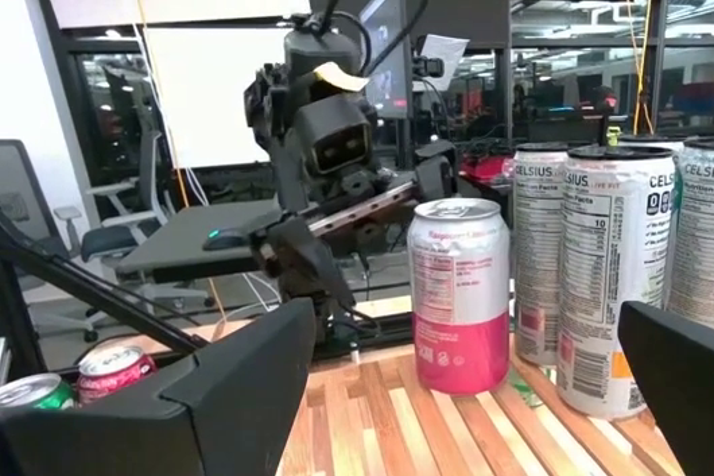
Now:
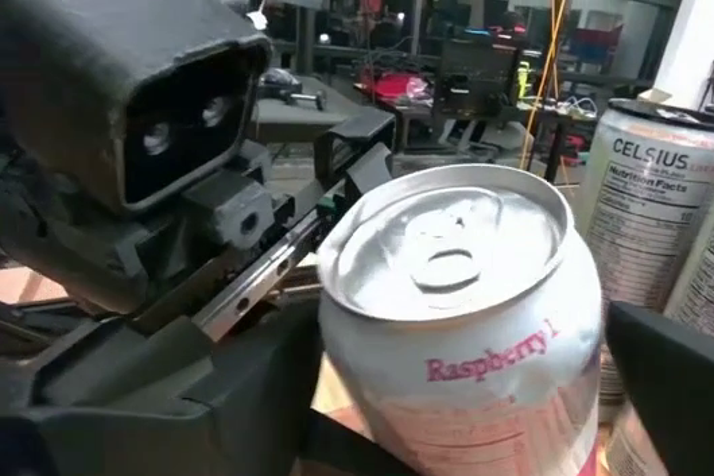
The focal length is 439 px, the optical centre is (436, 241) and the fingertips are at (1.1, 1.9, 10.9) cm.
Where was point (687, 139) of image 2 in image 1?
[555, 158]
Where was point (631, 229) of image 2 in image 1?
[534, 219]
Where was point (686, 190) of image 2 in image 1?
[557, 188]
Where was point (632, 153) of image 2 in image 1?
[523, 172]
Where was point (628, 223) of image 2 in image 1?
[532, 215]
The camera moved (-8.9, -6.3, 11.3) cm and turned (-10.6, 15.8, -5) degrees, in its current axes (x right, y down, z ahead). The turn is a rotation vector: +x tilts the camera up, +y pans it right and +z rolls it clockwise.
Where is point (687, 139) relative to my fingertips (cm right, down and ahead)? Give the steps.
Match in image 1: (555, 158)
Lens distortion: small
Without the rotation = (555, 158) rotated by (10.6, -15.8, 5) degrees = (444, 80)
Shift in x = 444 − 687 = -243 px
Pixels from centre = 444 − 436 = 8 px
Depth = (focal length × move right − pixels from centre × move ahead) ÷ shift = (439 × (-8.9) − 8 × 11.3) ÷ (-243) = (-3907.1 − 90.4) ÷ (-243) = -3997.5 ÷ (-243) = 16.5 cm
Right of the camera = (x − centre x) × depth ÷ focal length = (687 − 436) × 16.5 ÷ 439 = 9.4 cm
Down from the camera = (y − centre y) × depth ÷ focal length = (139 − 241) × 16.5 ÷ 439 = -3.8 cm
Offset = (right, down, depth) − fingertips = (9.4, -3.8, 16.5) − (1.1, 1.9, 10.9) = (8.3, -5.7, 5.6) cm
Between the fingers? no
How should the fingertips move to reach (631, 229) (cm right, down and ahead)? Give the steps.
Match in image 1: (534, 219)
Lens distortion: small
Without the rotation = (534, 219) rotated by (10.6, -15.8, 5) degrees = (417, 140)
Shift in x = 417 − 631 = -214 px
Pixels from centre = 417 − 436 = -19 px
Depth = (focal length × move right − pixels from centre × move ahead) ÷ shift = (439 × (-8.9) − (-19) × 11.3) ÷ (-214) = (-3907.1 − (-214.7)) ÷ (-214) = -3692.4 ÷ (-214) = 17.3 cm
Right of the camera = (x − centre x) × depth ÷ focal length = (631 − 436) × 17.3 ÷ 439 = 7.7 cm
Down from the camera = (y − centre y) × depth ÷ focal length = (229 − 241) × 17.3 ÷ 439 = -0.5 cm
Offset = (right, down, depth) − fingertips = (7.7, -0.5, 17.3) − (1.1, 1.9, 10.9) = (6.6, -2.4, 6.4) cm
Between the fingers? no
